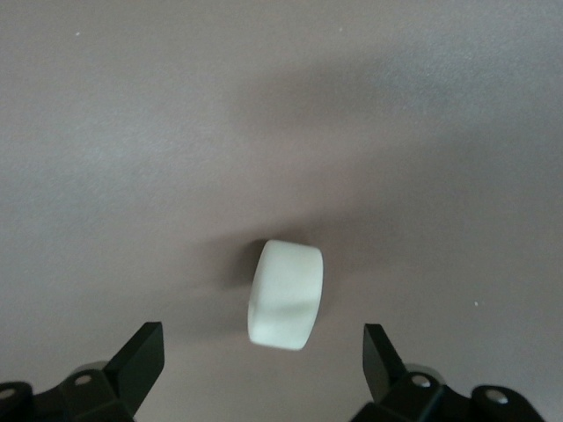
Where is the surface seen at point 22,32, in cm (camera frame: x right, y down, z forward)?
(-13.5, -9.4, 17.5)

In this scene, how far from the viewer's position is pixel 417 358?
23.1 cm

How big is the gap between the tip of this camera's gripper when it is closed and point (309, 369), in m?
0.083

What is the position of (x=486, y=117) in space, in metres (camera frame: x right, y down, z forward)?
(0.116, -0.056, 0.193)

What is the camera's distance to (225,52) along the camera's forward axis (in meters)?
0.181

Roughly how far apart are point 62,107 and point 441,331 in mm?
267

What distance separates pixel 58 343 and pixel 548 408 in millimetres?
342

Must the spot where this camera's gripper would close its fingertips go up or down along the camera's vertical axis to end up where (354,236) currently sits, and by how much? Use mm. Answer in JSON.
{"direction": "up", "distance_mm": 49}

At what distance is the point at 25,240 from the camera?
7.95 inches

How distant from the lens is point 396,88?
0.188 metres

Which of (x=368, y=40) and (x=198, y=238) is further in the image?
(x=198, y=238)

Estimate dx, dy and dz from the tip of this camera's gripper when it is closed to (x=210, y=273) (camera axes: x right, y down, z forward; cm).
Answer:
(-3.5, -2.6, 4.7)

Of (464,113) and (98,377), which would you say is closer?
(98,377)

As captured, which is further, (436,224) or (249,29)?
(436,224)

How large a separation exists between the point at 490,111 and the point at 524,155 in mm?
35

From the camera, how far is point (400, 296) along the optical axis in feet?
0.719

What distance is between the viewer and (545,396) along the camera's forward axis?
24.2cm

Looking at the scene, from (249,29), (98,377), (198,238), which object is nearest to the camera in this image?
(98,377)

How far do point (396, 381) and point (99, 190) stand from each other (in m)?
0.180

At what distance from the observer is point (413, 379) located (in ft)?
0.346

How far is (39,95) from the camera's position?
18.3cm

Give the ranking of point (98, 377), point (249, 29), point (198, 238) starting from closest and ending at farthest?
point (98, 377) → point (249, 29) → point (198, 238)

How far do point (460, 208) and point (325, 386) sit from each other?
148 mm

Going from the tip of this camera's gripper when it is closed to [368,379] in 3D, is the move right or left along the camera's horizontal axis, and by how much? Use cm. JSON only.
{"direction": "right", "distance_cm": 4.5}

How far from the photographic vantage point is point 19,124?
0.610 ft

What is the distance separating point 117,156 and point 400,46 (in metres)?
0.168

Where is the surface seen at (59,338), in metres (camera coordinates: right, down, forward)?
(-0.146, 0.080, 0.219)
